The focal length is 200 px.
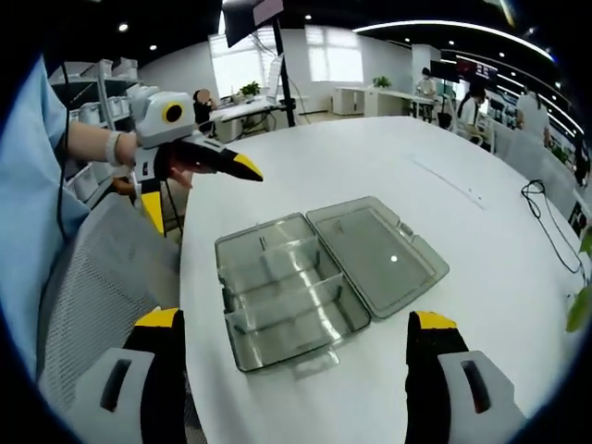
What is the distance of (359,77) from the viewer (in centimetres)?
370.8

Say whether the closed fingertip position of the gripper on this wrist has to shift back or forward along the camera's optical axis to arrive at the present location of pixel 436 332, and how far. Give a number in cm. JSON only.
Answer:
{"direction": "back", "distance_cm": 6.1}

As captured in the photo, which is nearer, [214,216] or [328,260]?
[328,260]

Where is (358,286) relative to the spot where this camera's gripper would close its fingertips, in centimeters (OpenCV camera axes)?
(5.6, -0.3, 5.3)

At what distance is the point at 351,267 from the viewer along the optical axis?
0.643 feet

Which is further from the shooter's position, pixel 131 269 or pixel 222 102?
pixel 222 102

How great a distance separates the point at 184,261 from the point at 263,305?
183 mm

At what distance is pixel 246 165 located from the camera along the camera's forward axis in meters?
0.220

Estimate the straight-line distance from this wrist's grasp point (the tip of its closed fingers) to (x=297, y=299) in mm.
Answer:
46

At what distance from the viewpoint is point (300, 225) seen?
247 millimetres

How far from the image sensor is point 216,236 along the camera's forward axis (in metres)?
0.301

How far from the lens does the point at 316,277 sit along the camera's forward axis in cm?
22.4

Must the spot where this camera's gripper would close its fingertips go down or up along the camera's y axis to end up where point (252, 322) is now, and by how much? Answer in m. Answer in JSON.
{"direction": "down", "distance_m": 0.032}

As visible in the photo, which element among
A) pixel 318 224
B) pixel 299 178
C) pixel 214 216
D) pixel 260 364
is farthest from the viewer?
pixel 299 178

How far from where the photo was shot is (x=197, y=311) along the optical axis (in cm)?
20.2

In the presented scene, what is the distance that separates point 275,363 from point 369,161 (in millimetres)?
460

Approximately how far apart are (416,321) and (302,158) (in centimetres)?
46.6

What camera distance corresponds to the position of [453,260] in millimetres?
205

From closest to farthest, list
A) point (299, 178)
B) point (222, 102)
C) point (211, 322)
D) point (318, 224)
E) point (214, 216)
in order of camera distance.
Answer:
point (211, 322) < point (318, 224) < point (214, 216) < point (299, 178) < point (222, 102)

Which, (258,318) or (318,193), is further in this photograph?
(318,193)

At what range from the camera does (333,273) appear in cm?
19.8

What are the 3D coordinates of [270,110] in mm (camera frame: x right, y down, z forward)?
(-115, -508, 747)

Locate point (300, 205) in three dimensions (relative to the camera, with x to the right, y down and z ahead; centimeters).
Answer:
(0.6, -3.5, 33.3)

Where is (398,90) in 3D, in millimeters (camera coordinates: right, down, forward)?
(2814, -3776, 3906)

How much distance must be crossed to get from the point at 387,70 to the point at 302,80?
2440 mm

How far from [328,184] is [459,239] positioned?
263 millimetres

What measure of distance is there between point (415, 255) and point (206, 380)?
27.0 cm
